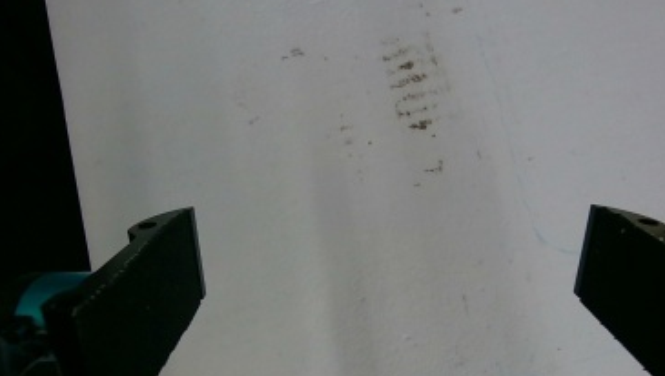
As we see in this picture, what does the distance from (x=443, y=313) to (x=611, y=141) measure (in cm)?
18.3

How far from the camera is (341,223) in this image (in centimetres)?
27.4

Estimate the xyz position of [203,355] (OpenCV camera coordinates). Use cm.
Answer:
(-8.4, 10.9, 25.8)

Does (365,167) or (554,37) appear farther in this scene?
(554,37)

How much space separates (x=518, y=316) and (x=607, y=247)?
213mm

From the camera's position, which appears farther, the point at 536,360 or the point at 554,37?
the point at 554,37

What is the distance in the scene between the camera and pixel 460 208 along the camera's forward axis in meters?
0.279

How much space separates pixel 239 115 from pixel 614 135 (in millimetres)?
280

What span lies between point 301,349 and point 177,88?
198mm

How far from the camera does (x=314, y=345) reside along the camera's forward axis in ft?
0.860

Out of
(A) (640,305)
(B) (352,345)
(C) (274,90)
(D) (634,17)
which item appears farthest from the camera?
(D) (634,17)

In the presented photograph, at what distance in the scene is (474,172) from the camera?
0.930ft

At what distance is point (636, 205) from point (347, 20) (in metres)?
0.256

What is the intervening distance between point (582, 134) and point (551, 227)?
76 mm

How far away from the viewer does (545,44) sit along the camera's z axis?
0.300m

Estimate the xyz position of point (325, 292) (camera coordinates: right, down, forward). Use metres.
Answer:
(-0.005, 0.071, 0.267)

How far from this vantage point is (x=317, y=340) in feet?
0.862

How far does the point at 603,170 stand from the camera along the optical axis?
28.9 cm

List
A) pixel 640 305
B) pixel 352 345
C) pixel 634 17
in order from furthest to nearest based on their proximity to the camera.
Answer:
pixel 634 17, pixel 352 345, pixel 640 305

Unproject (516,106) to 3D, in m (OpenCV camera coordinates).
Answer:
(0.138, -0.061, 0.292)

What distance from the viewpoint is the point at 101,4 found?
11.22 inches

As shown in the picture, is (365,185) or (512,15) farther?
(512,15)

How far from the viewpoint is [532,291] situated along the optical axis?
27.5 cm
